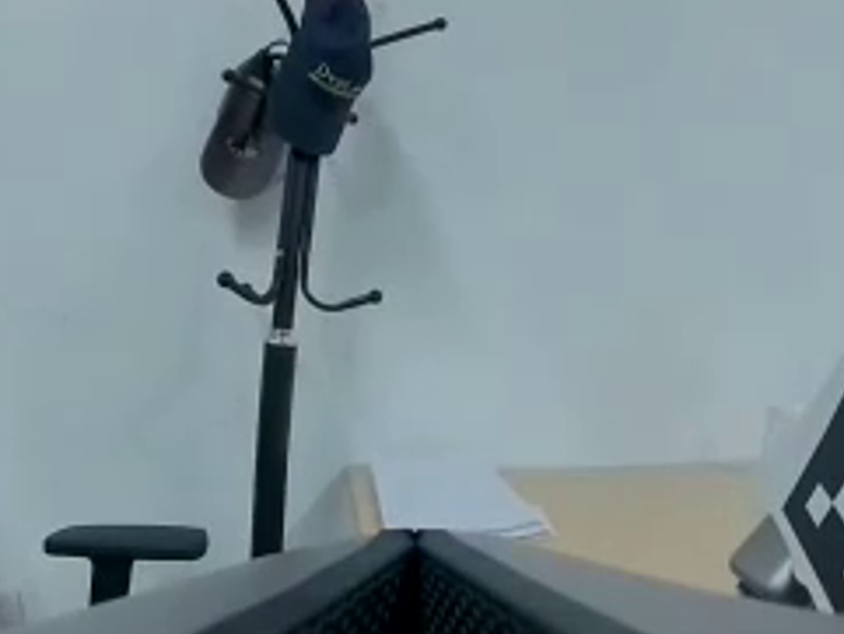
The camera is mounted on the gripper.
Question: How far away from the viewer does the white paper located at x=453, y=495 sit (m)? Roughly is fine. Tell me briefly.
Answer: About 0.72 m.

